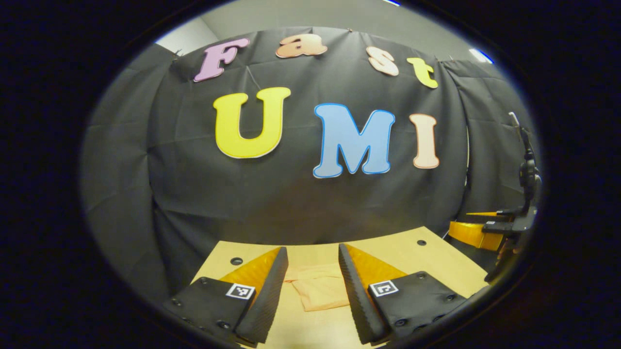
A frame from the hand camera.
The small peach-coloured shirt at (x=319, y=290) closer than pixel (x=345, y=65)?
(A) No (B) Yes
B
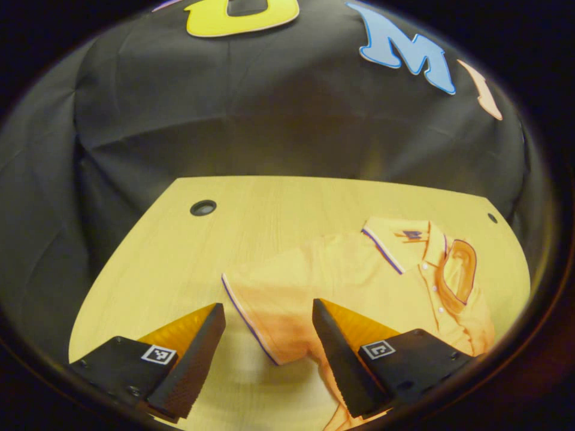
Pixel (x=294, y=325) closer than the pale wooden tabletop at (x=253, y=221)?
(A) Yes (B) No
A
